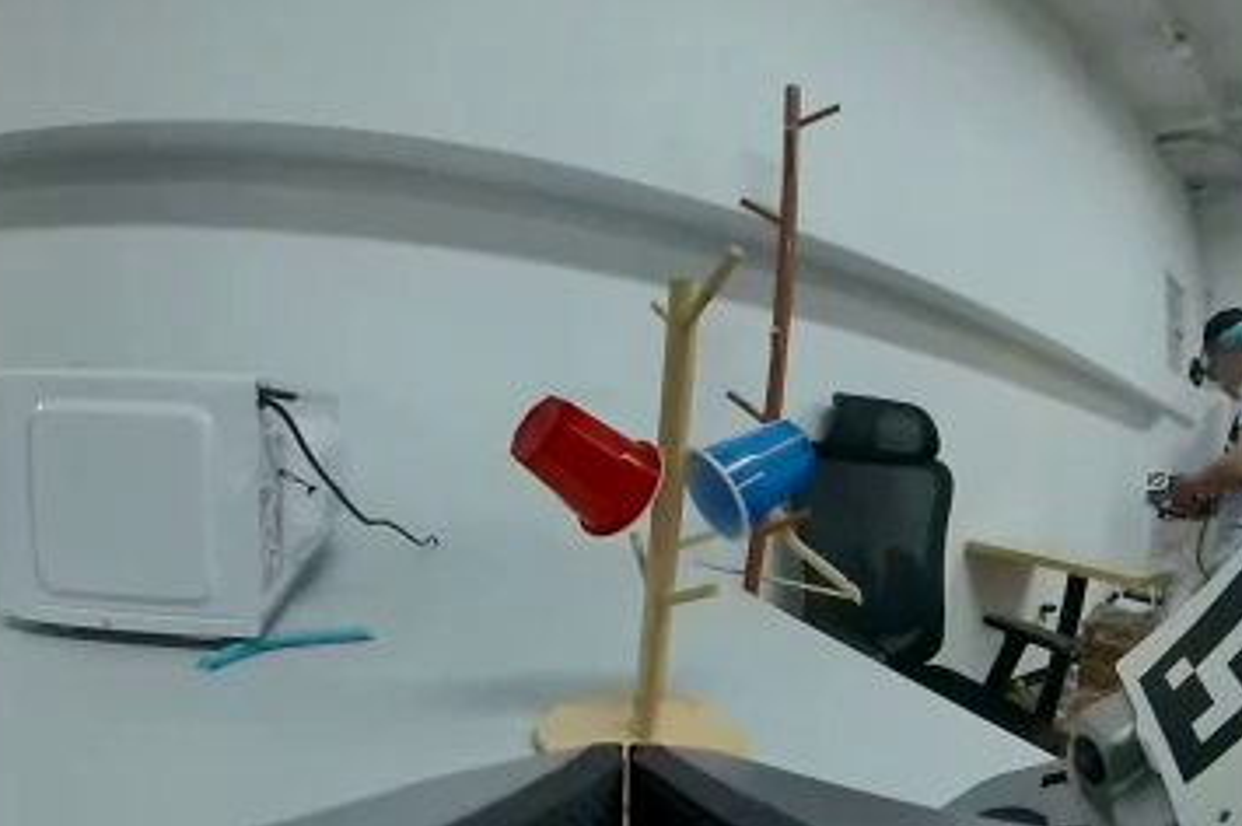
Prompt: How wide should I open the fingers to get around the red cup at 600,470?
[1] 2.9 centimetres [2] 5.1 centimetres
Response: [2]

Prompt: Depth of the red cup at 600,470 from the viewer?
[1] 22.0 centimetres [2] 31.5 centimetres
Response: [2]

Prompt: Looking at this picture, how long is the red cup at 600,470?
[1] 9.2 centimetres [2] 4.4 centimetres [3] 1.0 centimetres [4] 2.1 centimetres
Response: [1]

